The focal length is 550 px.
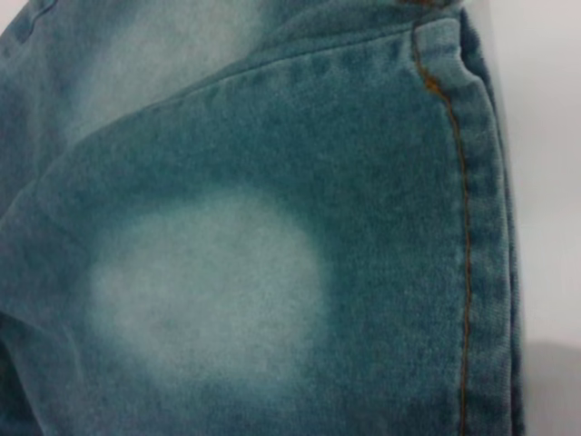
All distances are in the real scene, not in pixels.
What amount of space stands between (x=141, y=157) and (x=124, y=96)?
0.060 m

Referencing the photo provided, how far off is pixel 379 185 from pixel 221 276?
92 mm

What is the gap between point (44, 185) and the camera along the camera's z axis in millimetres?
317

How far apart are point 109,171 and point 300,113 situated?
12.0 centimetres

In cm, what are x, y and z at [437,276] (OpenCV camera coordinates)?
(4.8, 2.0, 18.9)

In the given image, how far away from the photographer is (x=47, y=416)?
0.359 meters

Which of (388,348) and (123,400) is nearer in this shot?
(388,348)

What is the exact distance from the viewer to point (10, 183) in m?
0.398

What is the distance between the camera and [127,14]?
0.315 meters

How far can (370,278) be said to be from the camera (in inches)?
8.09

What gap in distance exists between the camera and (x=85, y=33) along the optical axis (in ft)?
1.119

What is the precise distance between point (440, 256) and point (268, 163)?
0.276 ft

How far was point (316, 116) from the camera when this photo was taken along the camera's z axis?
8.34 inches

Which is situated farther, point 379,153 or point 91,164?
point 91,164

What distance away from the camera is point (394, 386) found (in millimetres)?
195

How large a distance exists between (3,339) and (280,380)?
0.838 feet

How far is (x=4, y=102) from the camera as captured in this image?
0.406 meters

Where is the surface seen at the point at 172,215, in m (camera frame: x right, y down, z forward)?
(-0.063, -0.002, 0.278)

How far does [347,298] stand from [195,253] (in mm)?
90

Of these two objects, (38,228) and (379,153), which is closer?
(379,153)

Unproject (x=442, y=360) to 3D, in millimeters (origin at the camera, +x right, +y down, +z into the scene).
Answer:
(49, 47, 186)
